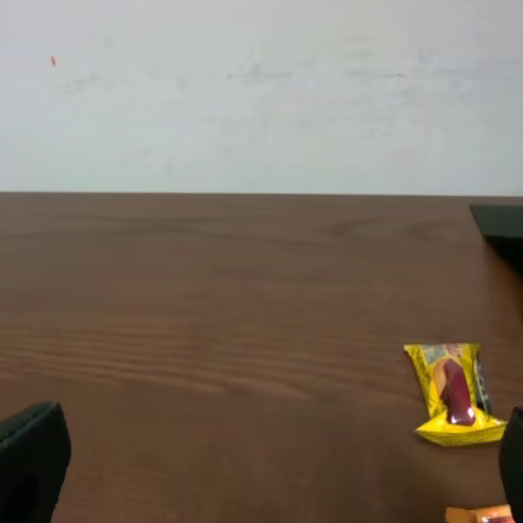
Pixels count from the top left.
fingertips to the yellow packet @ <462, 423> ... 21.2 cm
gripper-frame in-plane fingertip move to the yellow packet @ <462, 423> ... 10.4 cm right, 13.0 cm down
